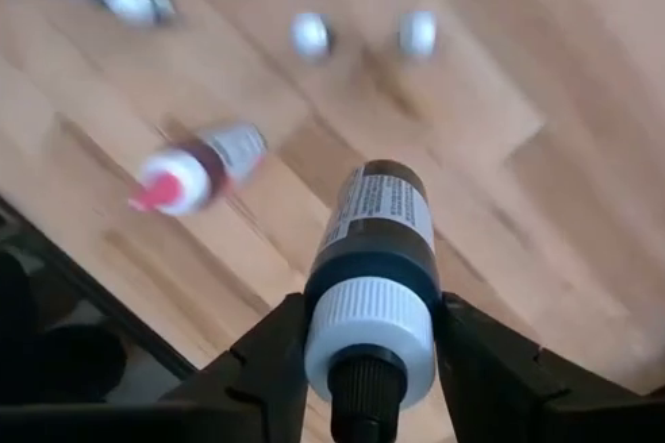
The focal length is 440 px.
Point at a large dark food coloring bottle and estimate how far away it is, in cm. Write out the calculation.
Pixel: (372, 289)
Edge pixels: (312, 318), (430, 318)
Span in pixels = 430 − 312 = 118 px
True span ≈ 2.5 cm
Distance from the camera = focal length × true span ÷ span in pixels = 440 × 2.5 ÷ 118 = 9.3 cm
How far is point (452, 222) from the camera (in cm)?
28.4
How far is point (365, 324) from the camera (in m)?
0.087
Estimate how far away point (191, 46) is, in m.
0.268
